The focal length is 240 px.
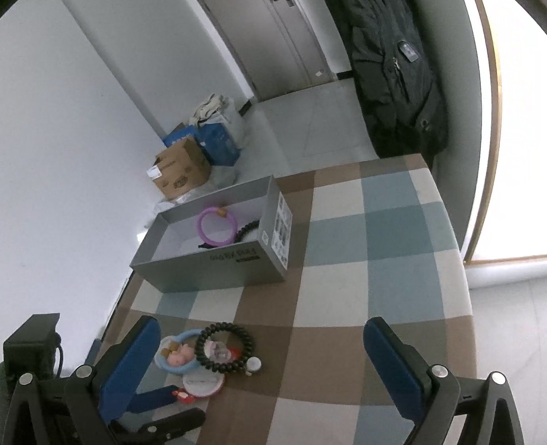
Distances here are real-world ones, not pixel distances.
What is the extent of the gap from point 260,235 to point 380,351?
138 millimetres

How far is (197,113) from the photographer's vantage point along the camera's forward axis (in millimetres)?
1395

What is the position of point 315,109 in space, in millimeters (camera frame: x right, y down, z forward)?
(317, -844, 1673)

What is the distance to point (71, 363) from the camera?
63.5 cm

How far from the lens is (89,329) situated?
77.8 cm

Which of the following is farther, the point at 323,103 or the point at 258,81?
the point at 258,81

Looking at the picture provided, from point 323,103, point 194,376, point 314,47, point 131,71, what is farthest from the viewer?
point 314,47

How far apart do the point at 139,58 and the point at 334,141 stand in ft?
4.419

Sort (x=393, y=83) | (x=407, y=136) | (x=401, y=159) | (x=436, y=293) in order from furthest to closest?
(x=407, y=136), (x=393, y=83), (x=401, y=159), (x=436, y=293)

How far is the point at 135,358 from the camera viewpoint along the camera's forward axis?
7.2 cm

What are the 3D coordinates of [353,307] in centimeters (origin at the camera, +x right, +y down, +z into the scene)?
(6.6, 6.8, 18.5)

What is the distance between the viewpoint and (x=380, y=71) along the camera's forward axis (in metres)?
0.327

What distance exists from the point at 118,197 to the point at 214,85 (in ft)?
4.597

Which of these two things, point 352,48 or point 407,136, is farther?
point 407,136

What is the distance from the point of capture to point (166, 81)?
137.4 cm

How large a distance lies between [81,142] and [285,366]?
1.240 meters

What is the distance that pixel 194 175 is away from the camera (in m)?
1.170

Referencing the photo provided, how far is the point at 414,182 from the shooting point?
24.9 centimetres

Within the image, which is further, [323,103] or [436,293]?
[323,103]

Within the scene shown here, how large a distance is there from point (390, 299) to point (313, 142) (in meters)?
1.260

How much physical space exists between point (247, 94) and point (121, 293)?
2.264m

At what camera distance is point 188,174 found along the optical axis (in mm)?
1161

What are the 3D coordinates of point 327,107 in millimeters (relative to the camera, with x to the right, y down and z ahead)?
(399, -849, 1630)
